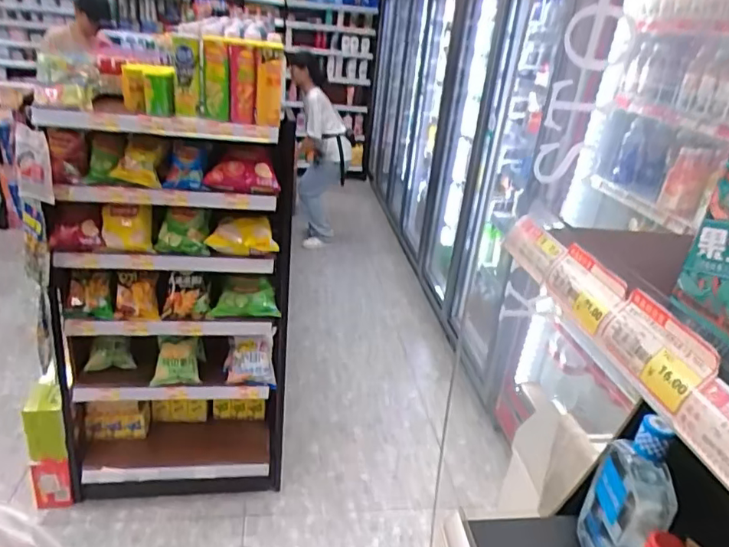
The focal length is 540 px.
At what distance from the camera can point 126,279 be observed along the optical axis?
171.6 cm

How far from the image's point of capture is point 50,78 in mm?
1479

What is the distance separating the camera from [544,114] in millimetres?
2589

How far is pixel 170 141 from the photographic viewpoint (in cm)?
160.7

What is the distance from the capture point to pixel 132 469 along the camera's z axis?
1961mm

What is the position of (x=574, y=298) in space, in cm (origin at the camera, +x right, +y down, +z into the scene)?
(13.7, 1.6, 35.4)

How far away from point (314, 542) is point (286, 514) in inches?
8.64

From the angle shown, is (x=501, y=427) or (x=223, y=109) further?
(x=501, y=427)

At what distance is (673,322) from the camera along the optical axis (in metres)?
0.280

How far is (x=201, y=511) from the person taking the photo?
209.6 cm

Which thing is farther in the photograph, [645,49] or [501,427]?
[501,427]

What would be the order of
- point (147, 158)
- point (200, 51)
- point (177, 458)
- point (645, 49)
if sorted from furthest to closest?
point (177, 458), point (645, 49), point (147, 158), point (200, 51)

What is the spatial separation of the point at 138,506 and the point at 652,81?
2.333 metres

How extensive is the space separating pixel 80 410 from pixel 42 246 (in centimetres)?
79.5

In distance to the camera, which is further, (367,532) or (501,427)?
(501,427)

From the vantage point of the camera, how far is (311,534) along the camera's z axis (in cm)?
194.4

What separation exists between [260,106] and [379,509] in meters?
1.551

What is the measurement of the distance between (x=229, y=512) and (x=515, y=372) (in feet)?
4.632

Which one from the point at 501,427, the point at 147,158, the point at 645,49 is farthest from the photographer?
the point at 501,427

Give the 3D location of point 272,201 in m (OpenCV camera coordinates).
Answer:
(-0.280, -0.217, 1.652)

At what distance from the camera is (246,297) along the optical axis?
6.053 feet

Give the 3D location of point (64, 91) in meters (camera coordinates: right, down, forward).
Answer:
(-0.816, -0.495, 1.481)

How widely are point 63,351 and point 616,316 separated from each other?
1856 millimetres
